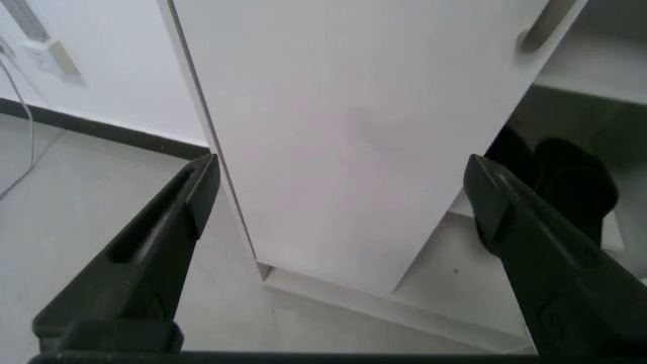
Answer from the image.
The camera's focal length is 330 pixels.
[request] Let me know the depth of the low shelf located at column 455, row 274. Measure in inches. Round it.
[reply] ~25in
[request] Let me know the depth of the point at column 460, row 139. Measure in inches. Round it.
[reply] ~11in
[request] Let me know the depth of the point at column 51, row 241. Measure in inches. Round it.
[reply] ~32in
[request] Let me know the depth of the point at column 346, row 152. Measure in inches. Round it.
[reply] ~13in
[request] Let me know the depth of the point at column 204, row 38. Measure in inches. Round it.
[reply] ~11in
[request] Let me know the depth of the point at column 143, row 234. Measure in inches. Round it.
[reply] ~3in
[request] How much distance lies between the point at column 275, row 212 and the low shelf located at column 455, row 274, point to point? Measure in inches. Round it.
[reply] ~16in
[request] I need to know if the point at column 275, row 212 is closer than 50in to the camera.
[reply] yes
